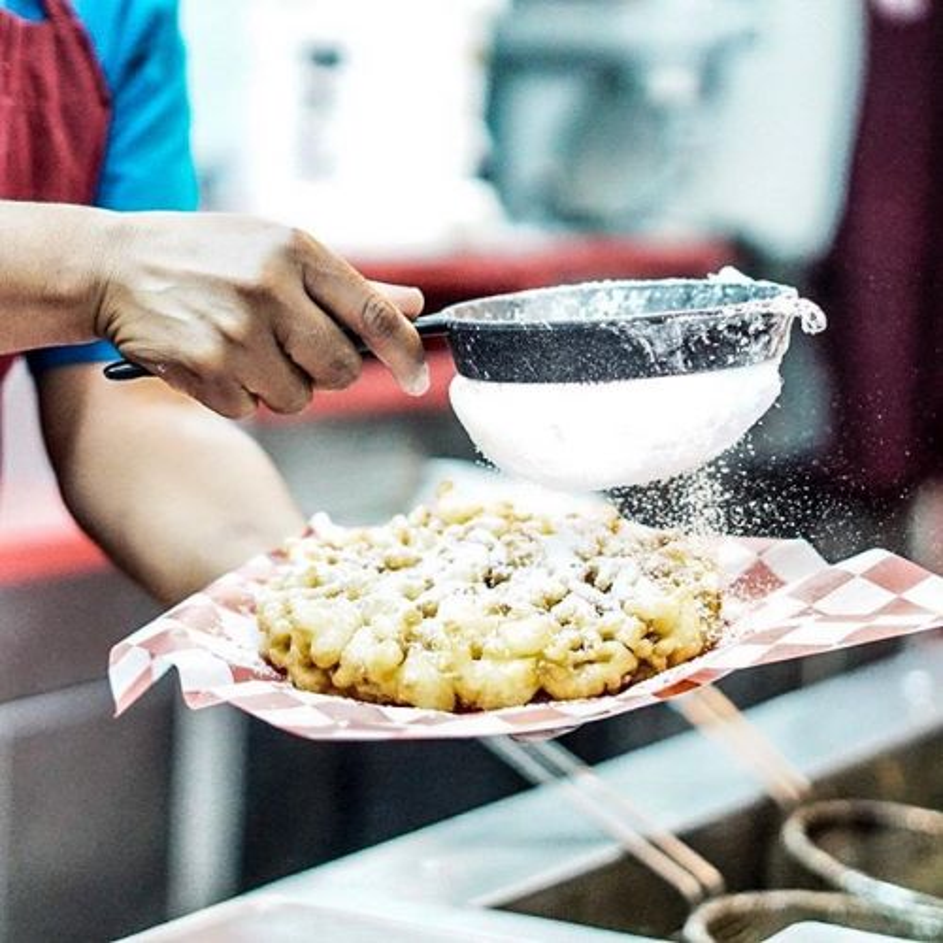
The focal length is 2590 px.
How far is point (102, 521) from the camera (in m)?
1.196
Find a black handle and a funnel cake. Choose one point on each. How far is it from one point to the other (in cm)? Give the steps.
Black handle: pixel (361, 347), depth ≈ 94.4 cm
Funnel cake: pixel (487, 604), depth ≈ 95.0 cm
Difference in the image plane ≈ 10.5 cm
Depth difference = 95.0 - 94.4 = 0.6 cm
Total distance = √(difference in the image plane² + depth difference²) = √(10.5² + 0.6²) = 10.5 cm
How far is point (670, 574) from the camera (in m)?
0.985
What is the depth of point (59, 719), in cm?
138.5
